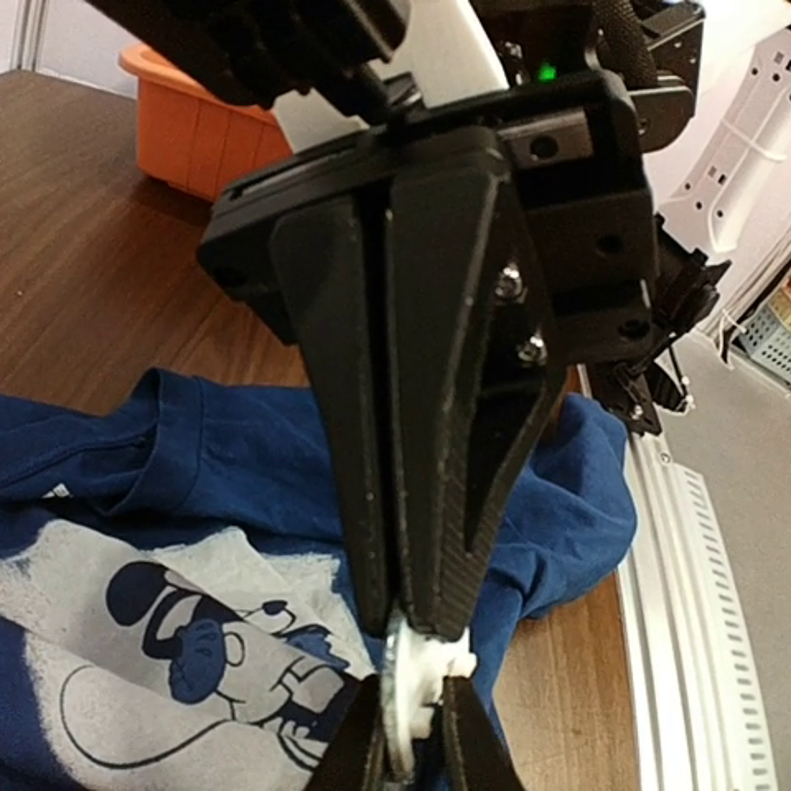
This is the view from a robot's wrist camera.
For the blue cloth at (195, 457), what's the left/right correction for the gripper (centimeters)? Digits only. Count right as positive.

-9.6

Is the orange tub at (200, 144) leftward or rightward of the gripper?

left

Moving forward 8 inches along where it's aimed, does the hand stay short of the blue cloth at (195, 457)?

No

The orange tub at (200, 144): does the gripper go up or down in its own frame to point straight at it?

up

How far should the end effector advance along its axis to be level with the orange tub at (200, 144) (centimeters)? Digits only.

34.5

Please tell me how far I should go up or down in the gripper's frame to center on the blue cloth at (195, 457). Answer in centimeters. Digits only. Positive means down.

2.5

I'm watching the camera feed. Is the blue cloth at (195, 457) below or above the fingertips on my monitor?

Above

